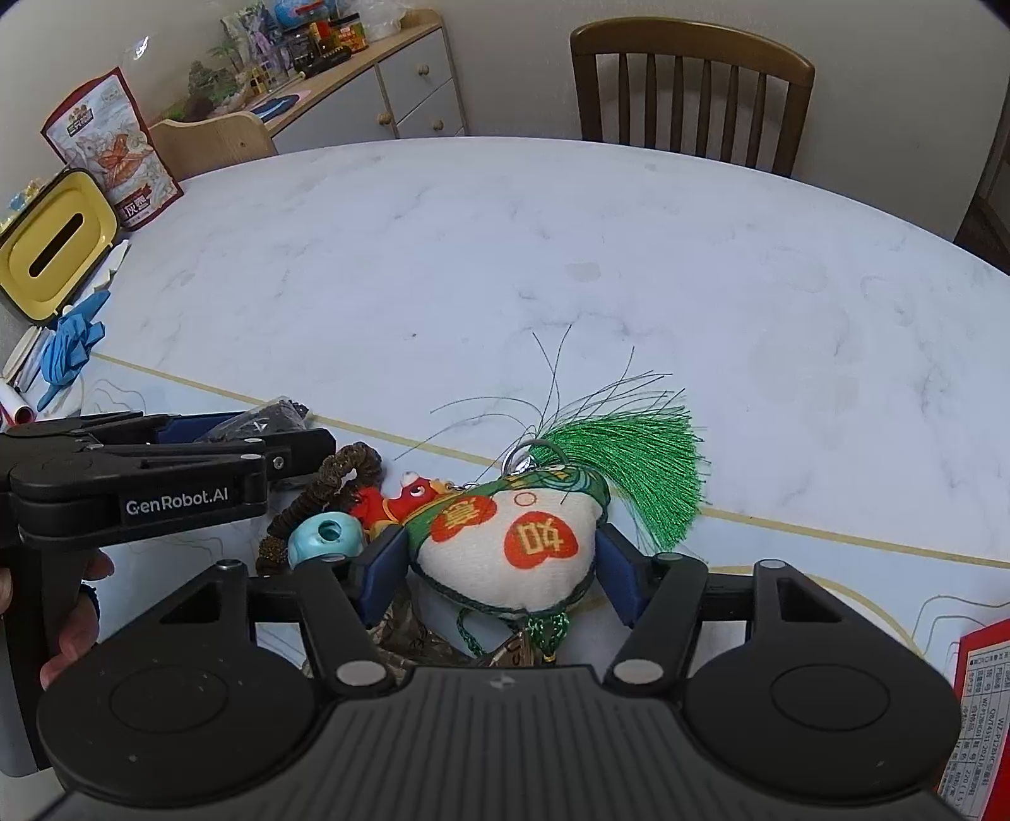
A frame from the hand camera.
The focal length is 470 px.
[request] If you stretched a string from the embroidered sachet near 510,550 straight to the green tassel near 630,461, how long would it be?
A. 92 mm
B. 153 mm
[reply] A.
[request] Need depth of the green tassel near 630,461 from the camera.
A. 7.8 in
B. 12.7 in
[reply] A.
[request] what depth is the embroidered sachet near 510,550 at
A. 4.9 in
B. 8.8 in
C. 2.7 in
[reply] A.
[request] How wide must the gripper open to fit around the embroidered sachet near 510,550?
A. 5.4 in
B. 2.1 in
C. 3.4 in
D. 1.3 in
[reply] B.
